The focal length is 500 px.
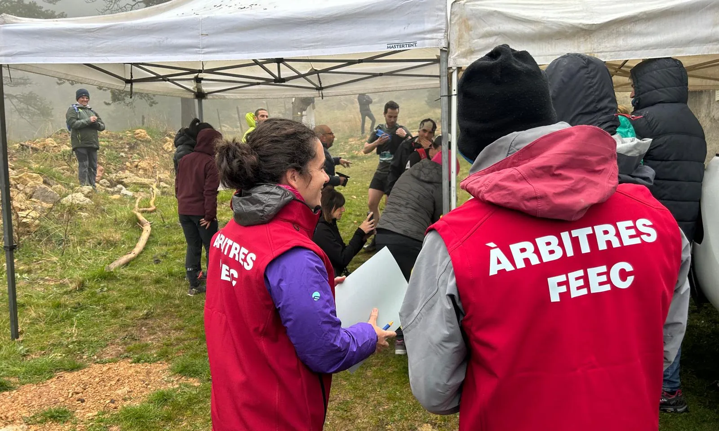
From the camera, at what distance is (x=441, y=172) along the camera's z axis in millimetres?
3543

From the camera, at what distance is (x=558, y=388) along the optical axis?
3.57ft

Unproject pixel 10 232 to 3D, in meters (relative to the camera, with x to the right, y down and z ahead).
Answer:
(-2.70, 0.13, 3.89)

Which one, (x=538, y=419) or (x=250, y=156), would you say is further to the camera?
(x=250, y=156)

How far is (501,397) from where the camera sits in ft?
3.64

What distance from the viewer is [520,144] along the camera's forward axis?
1133 mm

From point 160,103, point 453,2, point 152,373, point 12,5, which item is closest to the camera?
point 453,2

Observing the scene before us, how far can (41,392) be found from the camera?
10.9 ft

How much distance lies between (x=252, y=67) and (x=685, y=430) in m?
5.53

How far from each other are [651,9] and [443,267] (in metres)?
2.37

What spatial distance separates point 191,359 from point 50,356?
1.10 m

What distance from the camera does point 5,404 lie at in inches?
125

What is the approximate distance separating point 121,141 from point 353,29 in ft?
44.4

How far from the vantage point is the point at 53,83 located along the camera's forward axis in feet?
106

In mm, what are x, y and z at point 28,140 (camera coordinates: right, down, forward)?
(-8556, -1948, 13062)

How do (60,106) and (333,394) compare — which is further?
(60,106)

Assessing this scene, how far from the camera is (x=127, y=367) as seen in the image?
368 centimetres

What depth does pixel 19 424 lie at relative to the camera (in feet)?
9.75

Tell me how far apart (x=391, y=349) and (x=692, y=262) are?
208 cm

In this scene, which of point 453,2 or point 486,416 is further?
point 453,2

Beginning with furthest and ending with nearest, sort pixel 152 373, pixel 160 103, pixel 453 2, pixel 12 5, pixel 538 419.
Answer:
pixel 160 103 > pixel 12 5 > pixel 152 373 > pixel 453 2 > pixel 538 419

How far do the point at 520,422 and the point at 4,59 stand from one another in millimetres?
3736

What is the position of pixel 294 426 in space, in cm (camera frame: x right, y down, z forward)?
(-19, 62, 149)
